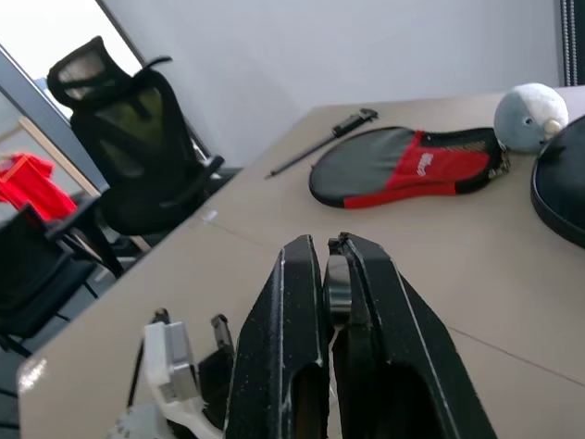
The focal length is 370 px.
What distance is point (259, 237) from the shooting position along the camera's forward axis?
55.7 centimetres

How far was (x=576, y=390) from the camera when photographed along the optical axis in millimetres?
236

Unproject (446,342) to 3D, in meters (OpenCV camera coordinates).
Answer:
(0.026, 0.021, 0.061)

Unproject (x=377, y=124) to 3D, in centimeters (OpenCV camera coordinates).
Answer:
(15.4, -17.2, 66.1)

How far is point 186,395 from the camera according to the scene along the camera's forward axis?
0.232m

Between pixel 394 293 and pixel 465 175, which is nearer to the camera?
pixel 394 293

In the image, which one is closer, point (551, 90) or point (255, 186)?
point (551, 90)

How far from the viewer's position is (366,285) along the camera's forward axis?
0.071 metres

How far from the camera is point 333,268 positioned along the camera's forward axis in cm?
7.3

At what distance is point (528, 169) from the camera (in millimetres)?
404

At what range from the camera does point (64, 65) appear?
41.17 inches

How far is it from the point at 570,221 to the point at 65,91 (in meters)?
1.283

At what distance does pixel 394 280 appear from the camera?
7.2 centimetres

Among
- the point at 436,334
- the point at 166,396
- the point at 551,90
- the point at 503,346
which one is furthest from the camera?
the point at 551,90

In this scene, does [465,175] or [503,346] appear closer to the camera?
[503,346]

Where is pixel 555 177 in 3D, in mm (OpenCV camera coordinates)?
(253, -40, 349)

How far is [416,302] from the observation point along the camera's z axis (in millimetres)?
67

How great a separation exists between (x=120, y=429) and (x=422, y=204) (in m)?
0.379

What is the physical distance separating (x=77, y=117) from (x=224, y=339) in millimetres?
1145

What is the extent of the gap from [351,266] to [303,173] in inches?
22.93

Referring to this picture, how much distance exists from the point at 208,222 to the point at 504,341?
20.81 inches

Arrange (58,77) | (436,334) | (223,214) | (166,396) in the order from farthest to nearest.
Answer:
(58,77) → (223,214) → (166,396) → (436,334)

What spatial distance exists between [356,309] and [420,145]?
481 millimetres
